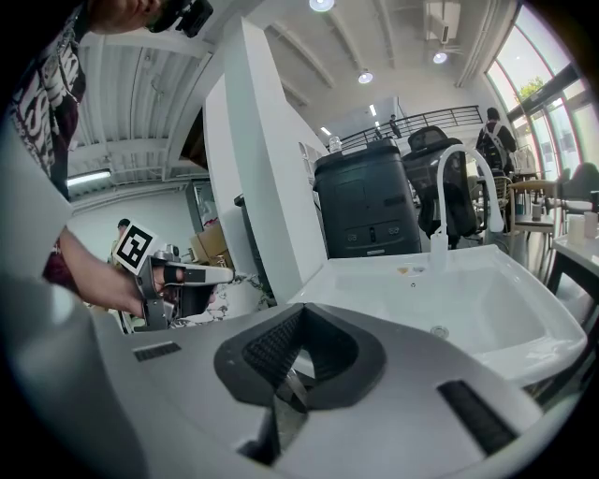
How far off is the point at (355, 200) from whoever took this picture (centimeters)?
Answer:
74.1 cm
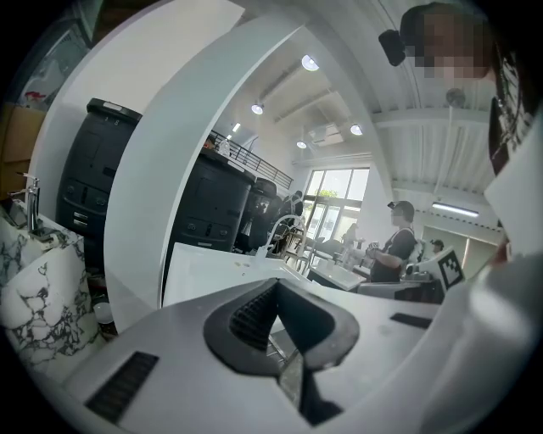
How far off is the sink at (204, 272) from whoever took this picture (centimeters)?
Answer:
50.6 cm
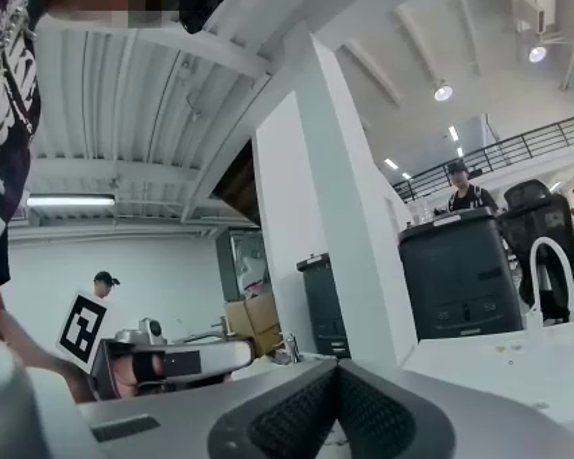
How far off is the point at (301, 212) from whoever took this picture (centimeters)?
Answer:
194.0 cm
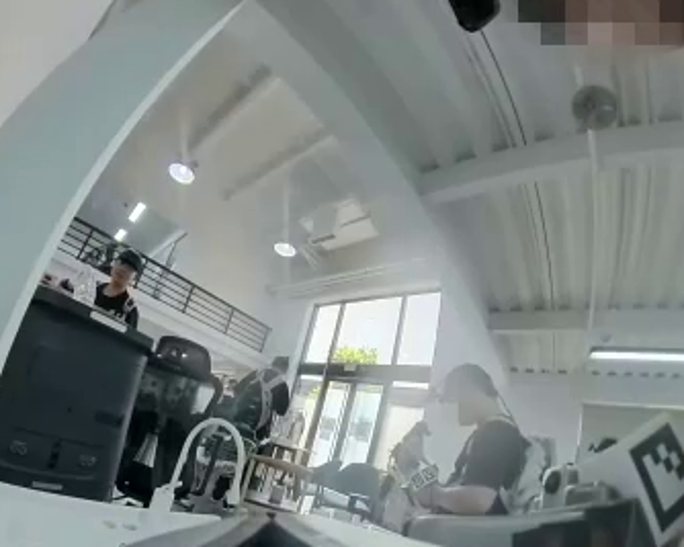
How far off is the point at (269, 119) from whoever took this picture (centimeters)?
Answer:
450.4 cm
